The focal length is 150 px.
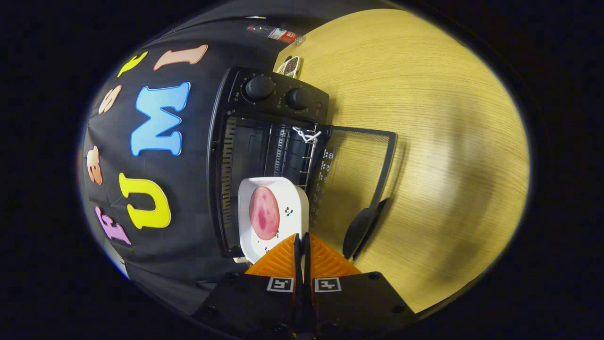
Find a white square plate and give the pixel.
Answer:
(292,198)

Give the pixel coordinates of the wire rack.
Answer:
(288, 151)

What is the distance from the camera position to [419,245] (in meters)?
0.130

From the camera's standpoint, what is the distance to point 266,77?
0.514 feet

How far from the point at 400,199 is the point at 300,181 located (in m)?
0.159

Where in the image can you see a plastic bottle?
(276,33)

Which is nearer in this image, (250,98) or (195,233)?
(250,98)

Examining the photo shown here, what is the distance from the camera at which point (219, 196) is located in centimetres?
18.7

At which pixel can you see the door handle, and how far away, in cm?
(365, 226), 16.3 cm

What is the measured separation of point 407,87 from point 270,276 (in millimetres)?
290

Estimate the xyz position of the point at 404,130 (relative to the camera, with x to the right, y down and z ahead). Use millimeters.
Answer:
(131, -64, 165)

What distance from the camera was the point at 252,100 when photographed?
0.549ft

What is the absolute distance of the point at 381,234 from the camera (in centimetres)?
18.0

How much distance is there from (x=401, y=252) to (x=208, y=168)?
0.957ft

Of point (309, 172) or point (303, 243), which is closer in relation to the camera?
point (303, 243)

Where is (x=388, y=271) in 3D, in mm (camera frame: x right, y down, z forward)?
(123, 169, 152)

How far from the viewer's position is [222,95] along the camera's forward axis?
145 millimetres

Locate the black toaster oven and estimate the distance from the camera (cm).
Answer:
(264, 99), 17.5 cm

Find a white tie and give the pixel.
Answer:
(306, 137)

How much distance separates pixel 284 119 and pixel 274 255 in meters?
0.195

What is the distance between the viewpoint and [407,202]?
0.158 m

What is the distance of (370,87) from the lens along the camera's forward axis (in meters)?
0.202

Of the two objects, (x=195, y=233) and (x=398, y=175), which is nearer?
(x=398, y=175)
